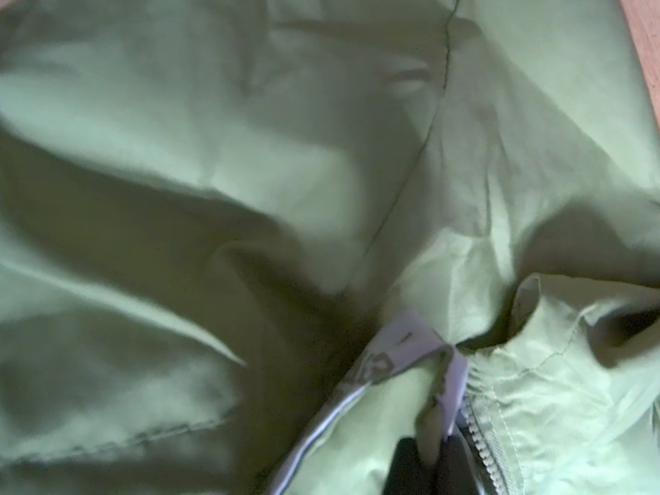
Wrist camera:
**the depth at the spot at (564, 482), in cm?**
18.8 centimetres

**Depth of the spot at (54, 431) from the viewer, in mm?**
114 millimetres

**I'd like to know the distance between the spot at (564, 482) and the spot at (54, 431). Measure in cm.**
19.9 centimetres

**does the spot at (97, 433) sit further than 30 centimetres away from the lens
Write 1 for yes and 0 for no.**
0

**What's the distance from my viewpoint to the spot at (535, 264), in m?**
0.171 metres

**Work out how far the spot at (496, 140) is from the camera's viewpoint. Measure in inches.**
6.0 inches

